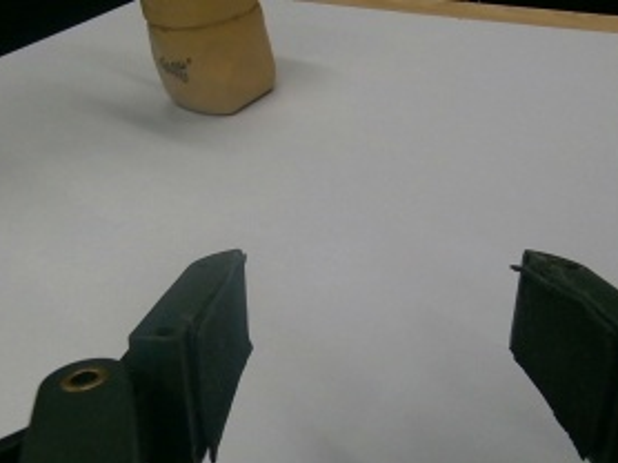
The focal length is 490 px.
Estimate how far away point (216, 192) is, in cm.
26.3
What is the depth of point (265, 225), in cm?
23.7
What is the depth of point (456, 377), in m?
0.164
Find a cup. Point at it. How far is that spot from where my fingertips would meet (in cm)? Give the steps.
Where the fingertips would meet: at (377, 295), depth: about 11.2 cm
Cup: at (207, 56), depth: about 30.0 cm
Forward = object depth - fingertip depth = 30.0 - 11.2 = 18.8 cm
Right of the fingertips: about -9.1 cm
Down from the fingertips: about -13.7 cm
Distance = sqrt(forward^2 + right^2 + down^2) = sqrt(18.8^2 + (-9.1)^2 + (-13.7)^2) = 25.0 cm
